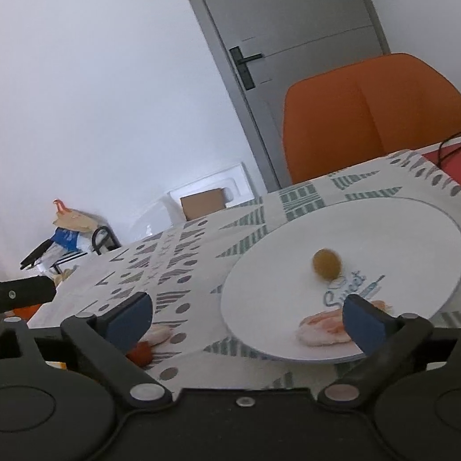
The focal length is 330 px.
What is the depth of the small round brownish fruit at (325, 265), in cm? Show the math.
Physical span ~ 2.5 cm
Endpoints: (317, 274), (337, 254)
Span in the image = sqrt((337 - 317)**2 + (274 - 254)**2) = 28 px
Depth = focal length * physical span / span in the image = 330 * 2.5 / 28 = 29.5 cm
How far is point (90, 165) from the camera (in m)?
1.81
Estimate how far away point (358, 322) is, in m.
0.11
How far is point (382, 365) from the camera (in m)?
0.06
